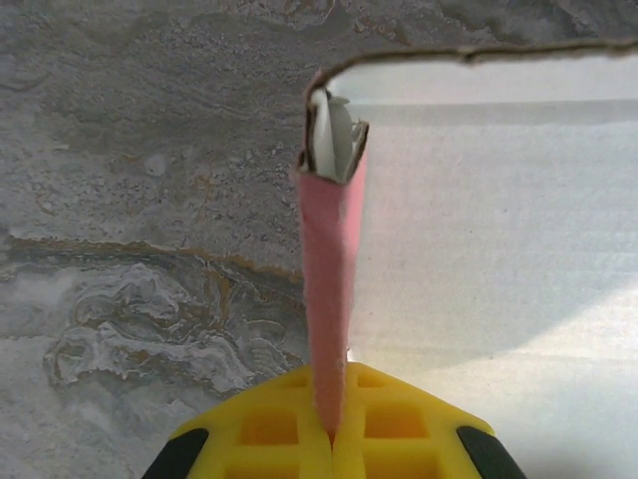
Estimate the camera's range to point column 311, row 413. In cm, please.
6.7 cm
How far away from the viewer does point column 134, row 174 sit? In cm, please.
17.7 cm
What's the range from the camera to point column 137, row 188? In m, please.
0.176 m
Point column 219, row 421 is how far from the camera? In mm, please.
65 mm
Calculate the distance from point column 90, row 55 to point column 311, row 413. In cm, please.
20.1 cm
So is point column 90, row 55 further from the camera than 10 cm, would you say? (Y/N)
Y
